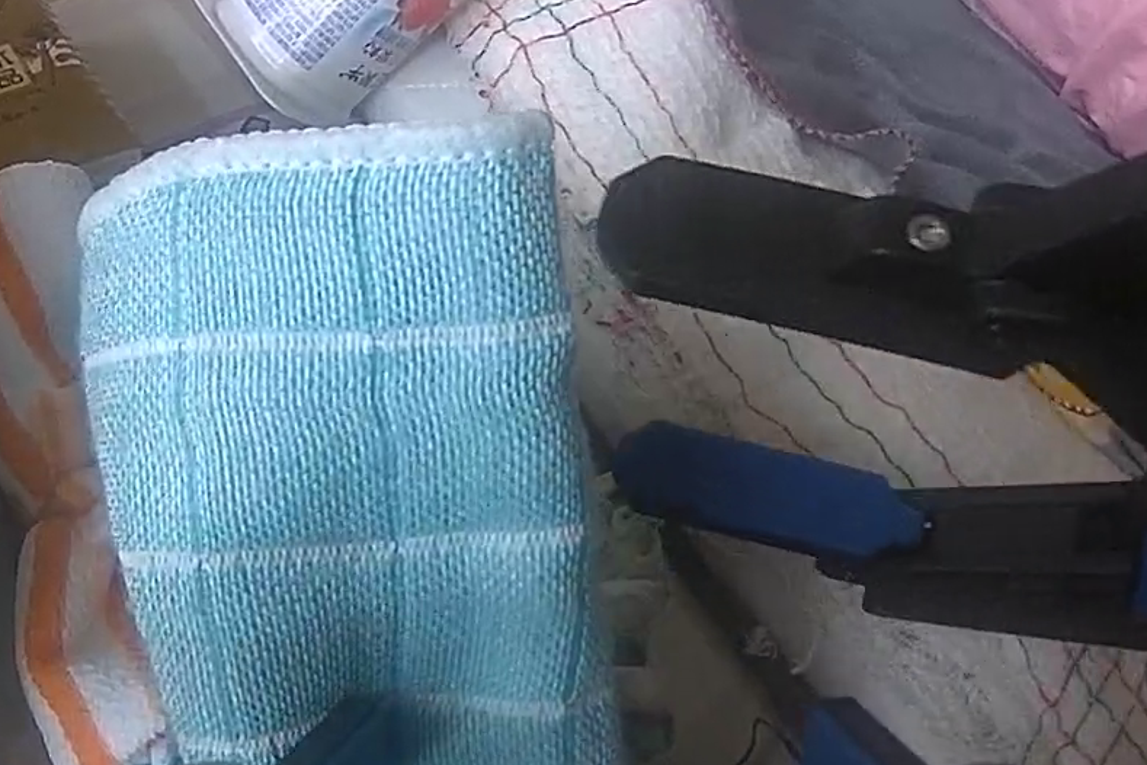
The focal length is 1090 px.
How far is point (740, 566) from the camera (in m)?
0.272
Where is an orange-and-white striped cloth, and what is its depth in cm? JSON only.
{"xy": [42, 437], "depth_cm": 18.3}
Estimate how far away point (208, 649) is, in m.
0.131
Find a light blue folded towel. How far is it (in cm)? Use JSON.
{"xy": [355, 480], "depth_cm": 13.2}
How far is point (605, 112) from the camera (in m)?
0.280
